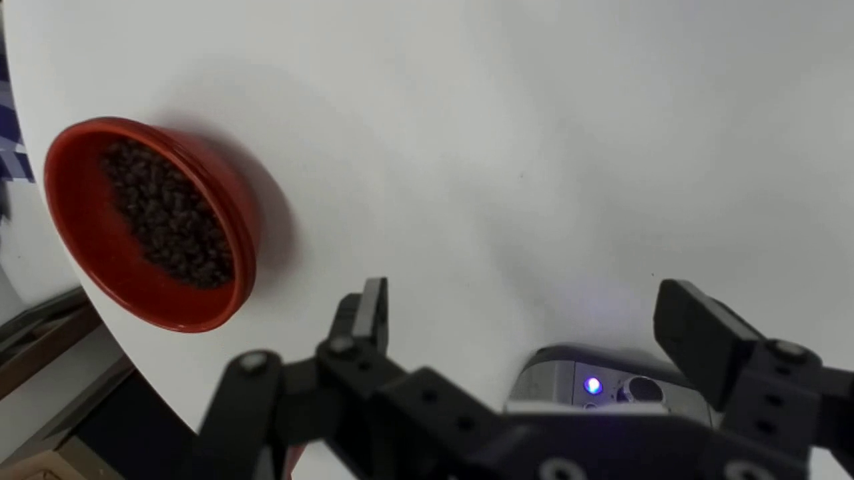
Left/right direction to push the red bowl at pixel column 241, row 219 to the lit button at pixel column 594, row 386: right.
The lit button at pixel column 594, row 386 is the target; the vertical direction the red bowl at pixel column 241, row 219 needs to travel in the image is down.
